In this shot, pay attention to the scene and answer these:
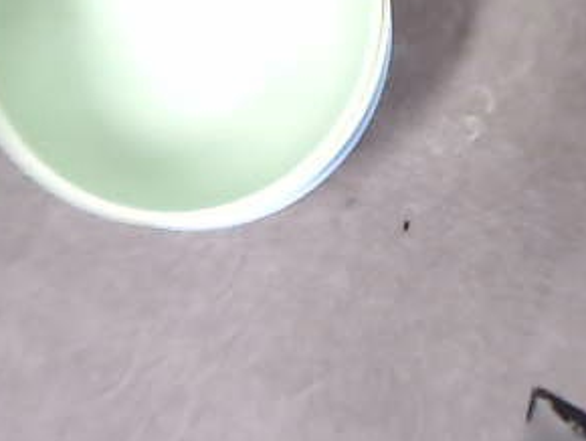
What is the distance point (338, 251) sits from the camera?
0.358 meters

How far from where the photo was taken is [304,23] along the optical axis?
35.2 centimetres

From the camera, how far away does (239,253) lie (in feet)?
1.193

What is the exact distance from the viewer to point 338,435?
35.1cm

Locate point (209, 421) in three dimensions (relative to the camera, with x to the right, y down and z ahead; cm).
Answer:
(-3.3, 8.0, 35.9)

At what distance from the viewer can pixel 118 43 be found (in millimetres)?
360

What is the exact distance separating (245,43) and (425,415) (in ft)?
0.536

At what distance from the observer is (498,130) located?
1.162 ft

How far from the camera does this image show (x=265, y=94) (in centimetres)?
36.5

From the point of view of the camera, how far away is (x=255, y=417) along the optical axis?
0.356 m

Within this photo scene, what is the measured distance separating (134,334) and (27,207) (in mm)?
71

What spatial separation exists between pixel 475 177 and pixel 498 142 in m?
0.016

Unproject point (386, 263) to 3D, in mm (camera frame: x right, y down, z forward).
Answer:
(36, 17, 355)

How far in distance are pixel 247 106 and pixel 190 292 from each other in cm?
7.8

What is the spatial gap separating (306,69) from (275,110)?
1.9 centimetres

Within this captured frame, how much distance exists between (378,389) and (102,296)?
0.387 feet

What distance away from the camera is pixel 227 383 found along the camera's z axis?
35.9 cm

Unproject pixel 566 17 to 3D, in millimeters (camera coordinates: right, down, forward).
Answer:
(104, -77, 355)
